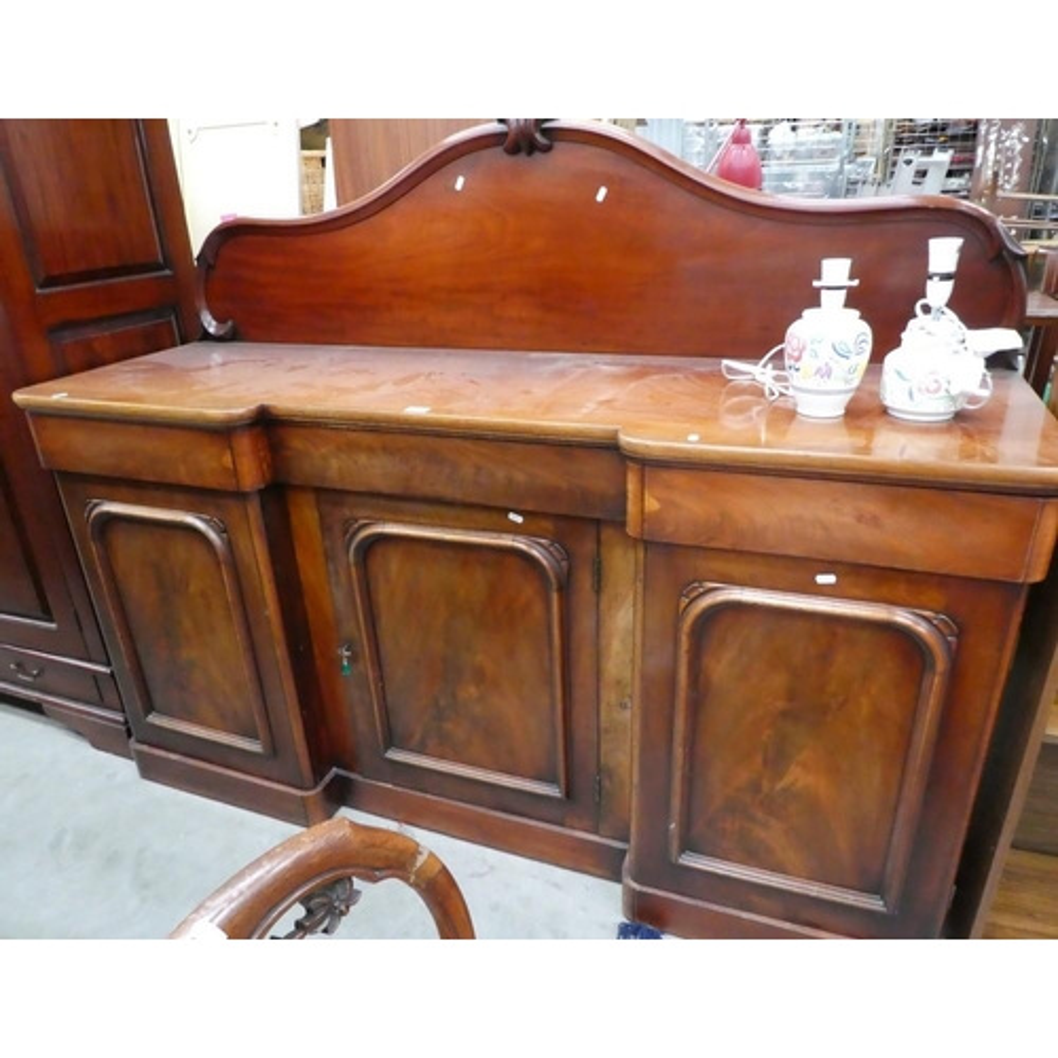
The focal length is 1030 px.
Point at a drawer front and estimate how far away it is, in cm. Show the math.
Pixel: (455, 470)
Edge pixels: (274, 453), (621, 487)
Span in pixels = √((621 - 274)² + (487 - 453)²) = 349 px
Real span ≈ 65.0 cm
Distance = focal length · real span / span in pixels = 1030 · 65.0 / 349 = 191.8 cm
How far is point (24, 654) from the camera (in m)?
2.709
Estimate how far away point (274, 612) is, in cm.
216.7
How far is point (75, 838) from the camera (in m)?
2.429
